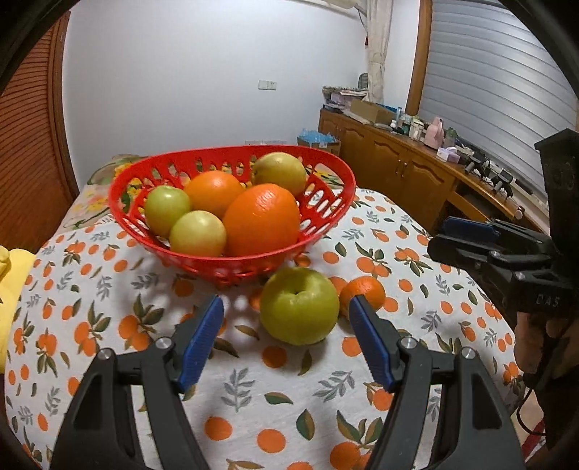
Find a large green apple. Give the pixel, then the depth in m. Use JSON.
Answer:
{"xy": [299, 306], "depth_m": 0.145}

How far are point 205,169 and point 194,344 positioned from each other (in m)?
0.273

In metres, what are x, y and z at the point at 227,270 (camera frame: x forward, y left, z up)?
(0.153, 0.042, -0.022)

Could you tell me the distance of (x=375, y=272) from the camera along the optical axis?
257 mm

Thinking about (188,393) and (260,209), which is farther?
(260,209)

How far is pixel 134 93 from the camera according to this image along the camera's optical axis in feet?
4.078

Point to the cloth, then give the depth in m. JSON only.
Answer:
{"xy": [253, 398], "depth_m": 0.138}

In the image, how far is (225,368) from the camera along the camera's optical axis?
0.155 m

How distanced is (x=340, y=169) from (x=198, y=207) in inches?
6.38

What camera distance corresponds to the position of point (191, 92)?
147.2 cm

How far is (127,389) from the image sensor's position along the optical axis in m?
0.055

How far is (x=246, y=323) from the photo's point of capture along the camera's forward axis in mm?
191

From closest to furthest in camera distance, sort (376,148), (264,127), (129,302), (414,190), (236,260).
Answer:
(236,260) < (129,302) < (414,190) < (376,148) < (264,127)

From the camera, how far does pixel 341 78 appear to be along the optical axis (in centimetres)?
181.8

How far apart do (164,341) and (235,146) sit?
11.38 inches

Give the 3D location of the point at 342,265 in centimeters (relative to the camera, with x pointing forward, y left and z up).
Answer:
(26.1, -6.7, -3.1)

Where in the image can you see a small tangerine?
[364, 289]

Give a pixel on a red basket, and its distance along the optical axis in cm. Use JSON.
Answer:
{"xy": [232, 152], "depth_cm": 30.0}

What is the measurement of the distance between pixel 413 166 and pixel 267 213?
1376 mm

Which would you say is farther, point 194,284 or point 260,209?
point 194,284

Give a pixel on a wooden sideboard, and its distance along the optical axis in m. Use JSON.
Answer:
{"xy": [398, 170], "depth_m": 1.321}

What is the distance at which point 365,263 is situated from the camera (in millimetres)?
269
